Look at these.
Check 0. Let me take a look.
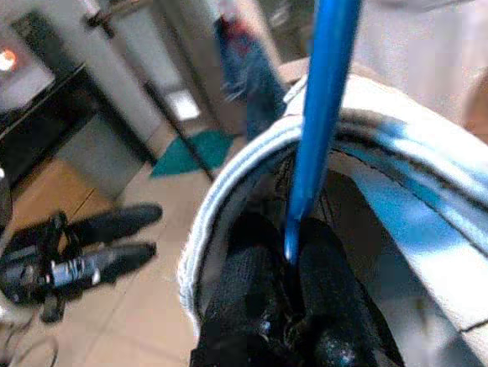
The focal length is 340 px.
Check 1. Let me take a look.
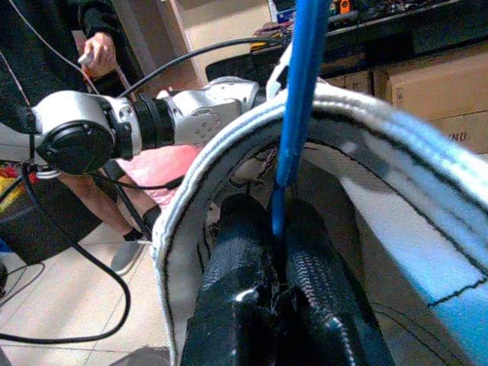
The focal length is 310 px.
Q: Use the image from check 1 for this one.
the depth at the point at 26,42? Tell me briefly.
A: Somewhere near 84.5 centimetres.
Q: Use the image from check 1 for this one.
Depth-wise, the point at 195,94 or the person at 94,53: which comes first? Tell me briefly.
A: I'd say the point at 195,94.
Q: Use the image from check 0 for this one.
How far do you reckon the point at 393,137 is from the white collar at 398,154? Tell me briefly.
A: That's roughly 0.4 centimetres.
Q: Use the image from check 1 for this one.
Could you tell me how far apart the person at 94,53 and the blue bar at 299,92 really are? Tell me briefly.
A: Around 94.2 centimetres, point to point.
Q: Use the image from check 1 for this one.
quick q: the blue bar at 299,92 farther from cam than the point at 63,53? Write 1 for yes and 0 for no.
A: 0
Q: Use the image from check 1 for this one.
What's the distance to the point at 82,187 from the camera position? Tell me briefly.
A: The point at 82,187 sits about 118.8 centimetres away.
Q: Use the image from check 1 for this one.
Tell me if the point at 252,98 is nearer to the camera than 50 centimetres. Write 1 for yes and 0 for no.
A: 1
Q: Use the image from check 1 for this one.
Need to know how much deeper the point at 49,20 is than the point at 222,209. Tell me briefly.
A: That's about 78.3 centimetres.
